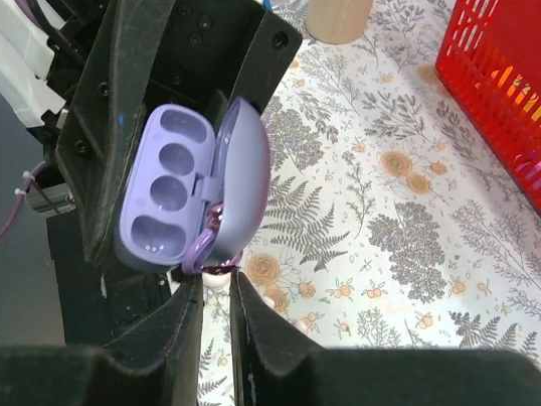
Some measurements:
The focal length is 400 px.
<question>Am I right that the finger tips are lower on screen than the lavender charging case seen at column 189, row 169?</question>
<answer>yes</answer>
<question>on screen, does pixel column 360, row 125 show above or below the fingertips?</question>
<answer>above</answer>
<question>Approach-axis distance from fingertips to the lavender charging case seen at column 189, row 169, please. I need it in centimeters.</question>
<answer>approx. 2.7 centimeters</answer>
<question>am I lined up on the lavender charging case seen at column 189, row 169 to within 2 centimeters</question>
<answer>no</answer>
